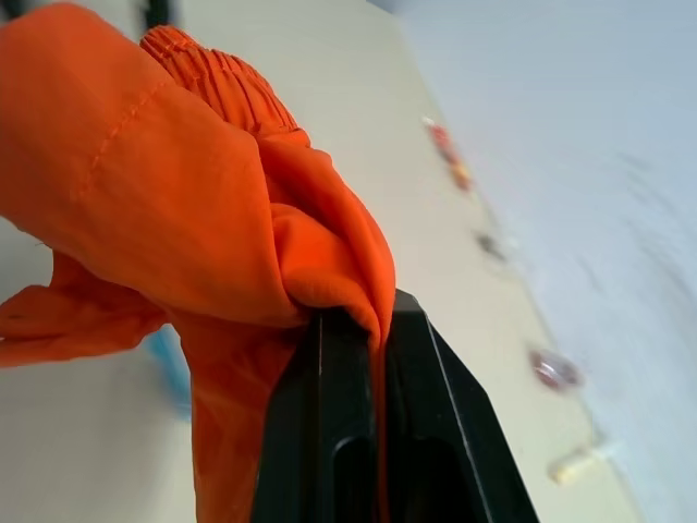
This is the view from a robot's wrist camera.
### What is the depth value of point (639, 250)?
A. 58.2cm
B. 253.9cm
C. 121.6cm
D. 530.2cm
A

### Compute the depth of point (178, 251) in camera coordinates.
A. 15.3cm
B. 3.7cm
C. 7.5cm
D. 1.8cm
C

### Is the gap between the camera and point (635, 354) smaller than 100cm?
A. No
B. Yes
B

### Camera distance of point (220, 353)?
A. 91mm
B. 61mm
A

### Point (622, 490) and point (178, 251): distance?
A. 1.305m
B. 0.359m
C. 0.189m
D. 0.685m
D

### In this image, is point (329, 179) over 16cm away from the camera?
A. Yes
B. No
B

